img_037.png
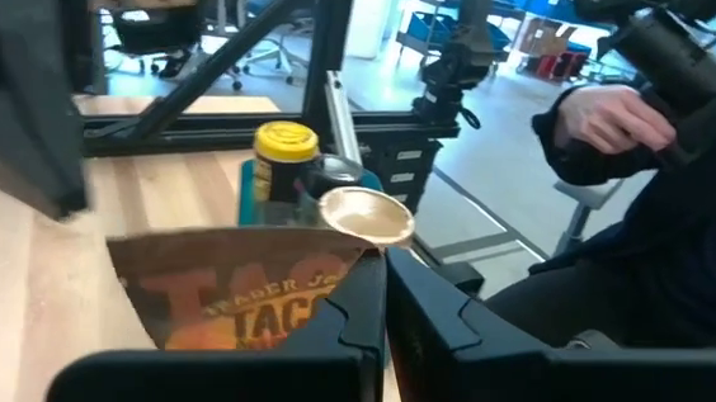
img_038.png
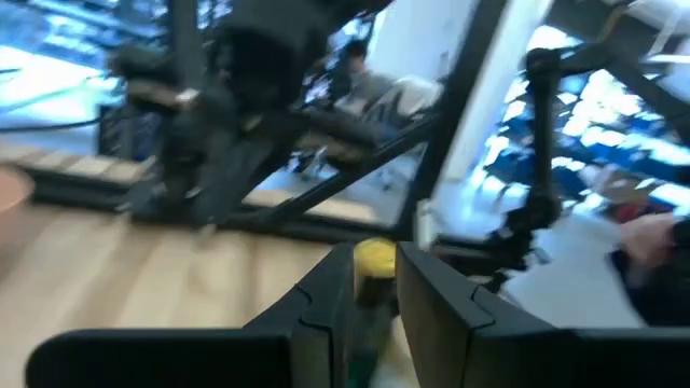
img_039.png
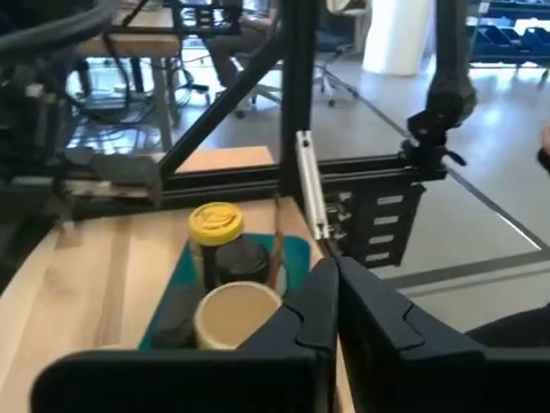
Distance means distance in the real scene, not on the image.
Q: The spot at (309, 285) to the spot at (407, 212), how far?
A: 58.8 cm.
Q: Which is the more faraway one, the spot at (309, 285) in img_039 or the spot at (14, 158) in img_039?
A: The spot at (14, 158) in img_039.
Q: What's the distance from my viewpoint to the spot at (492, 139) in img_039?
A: 280.3 cm.
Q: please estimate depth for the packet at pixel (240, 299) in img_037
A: 10.0 cm.
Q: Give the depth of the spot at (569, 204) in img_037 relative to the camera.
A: 246.6 cm.
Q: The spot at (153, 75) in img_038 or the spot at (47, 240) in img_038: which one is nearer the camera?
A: The spot at (153, 75) in img_038.
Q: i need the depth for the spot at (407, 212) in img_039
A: 62.9 cm.
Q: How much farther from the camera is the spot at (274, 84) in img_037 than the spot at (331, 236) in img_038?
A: 260.3 cm.
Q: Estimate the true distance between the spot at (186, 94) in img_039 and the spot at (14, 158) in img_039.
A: 312.2 cm.
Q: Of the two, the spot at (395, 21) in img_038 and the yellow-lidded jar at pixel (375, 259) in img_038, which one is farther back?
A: The spot at (395, 21) in img_038.
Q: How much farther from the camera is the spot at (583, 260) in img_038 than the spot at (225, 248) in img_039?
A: 287.8 cm.
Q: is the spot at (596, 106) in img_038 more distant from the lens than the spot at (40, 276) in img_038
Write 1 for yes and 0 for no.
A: 1
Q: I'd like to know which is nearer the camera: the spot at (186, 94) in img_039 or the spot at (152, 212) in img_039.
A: The spot at (152, 212) in img_039.
